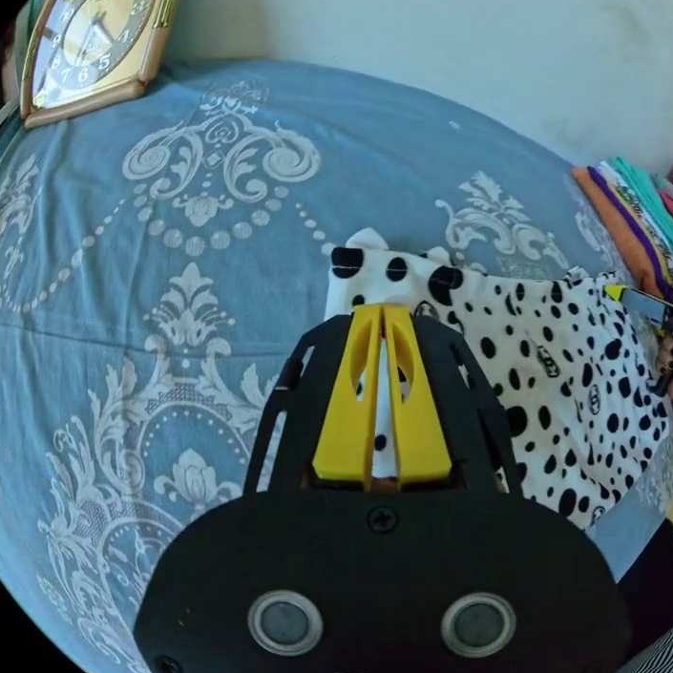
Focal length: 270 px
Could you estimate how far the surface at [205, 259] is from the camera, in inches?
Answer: The distance from the camera to the surface at [205, 259] is 11.7 inches.
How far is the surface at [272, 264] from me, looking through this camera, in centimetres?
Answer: The surface at [272, 264] lies at roughly 31.1 centimetres from the camera.
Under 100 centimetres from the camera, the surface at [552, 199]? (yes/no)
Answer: yes
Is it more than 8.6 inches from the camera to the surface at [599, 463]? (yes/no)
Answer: yes
